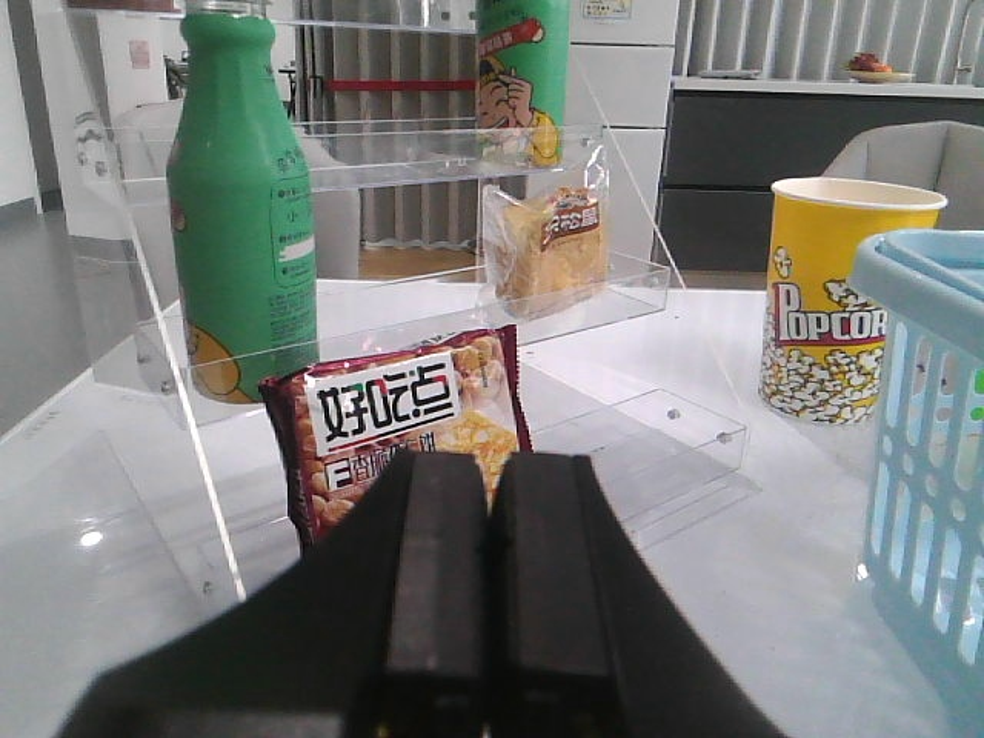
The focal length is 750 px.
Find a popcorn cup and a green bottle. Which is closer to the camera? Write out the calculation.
Popcorn cup: at (838, 302), depth ≈ 55.3 cm
Green bottle: at (237, 200), depth ≈ 34.1 cm
Compare the depths: 34.1 < 55.3
Closer: green bottle
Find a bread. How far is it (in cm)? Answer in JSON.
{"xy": [540, 243], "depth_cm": 47.7}
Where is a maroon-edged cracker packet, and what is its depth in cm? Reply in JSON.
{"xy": [409, 423], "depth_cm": 37.1}
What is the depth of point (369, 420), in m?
0.358
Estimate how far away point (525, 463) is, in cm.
11.0
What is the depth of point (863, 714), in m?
0.333
